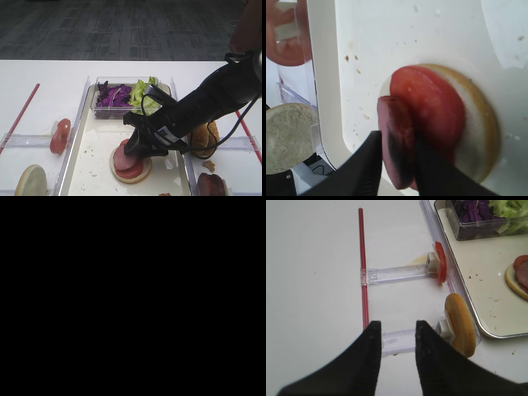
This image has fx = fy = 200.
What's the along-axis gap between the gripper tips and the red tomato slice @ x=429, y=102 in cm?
0.8 cm
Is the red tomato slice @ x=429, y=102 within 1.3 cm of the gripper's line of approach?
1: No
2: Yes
1
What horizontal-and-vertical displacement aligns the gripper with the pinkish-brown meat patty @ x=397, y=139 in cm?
0.0 cm to the left, 1.3 cm up
